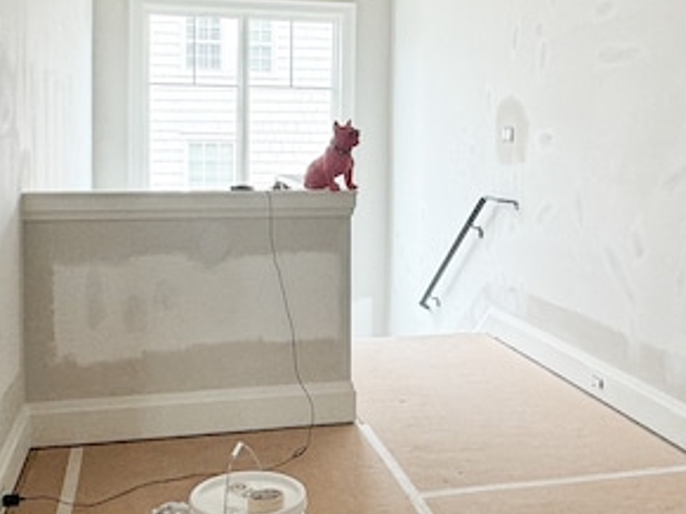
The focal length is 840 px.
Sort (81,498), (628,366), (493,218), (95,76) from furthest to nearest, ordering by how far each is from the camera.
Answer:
(95,76) → (493,218) → (628,366) → (81,498)

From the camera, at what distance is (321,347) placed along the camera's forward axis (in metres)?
3.77

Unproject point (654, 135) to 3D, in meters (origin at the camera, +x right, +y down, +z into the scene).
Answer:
(1.36, -0.53, 3.55)

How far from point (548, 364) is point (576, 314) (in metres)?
0.42

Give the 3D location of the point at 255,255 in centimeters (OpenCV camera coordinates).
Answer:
(-37, -2, 365)

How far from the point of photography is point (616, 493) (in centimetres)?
309

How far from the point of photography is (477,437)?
3655 millimetres

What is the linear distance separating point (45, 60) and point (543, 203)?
2.78 metres

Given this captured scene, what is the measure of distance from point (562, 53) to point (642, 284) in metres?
1.39

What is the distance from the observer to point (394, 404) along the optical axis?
408 centimetres

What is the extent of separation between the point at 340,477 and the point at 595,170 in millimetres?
1941

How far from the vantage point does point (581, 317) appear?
167 inches

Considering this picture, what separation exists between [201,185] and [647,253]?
16.1ft

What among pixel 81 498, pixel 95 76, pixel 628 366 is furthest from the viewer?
pixel 95 76

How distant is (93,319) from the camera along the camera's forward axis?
3.54 metres

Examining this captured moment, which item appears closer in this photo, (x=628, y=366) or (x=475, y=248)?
(x=628, y=366)

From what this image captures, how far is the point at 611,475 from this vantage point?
3.25 meters

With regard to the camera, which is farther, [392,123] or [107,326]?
[392,123]

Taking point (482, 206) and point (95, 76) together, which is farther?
point (95, 76)

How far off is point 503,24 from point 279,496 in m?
3.74

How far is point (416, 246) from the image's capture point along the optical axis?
7.11 meters

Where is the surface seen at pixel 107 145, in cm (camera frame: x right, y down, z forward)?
(-206, -101, 745)

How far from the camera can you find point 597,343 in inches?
161
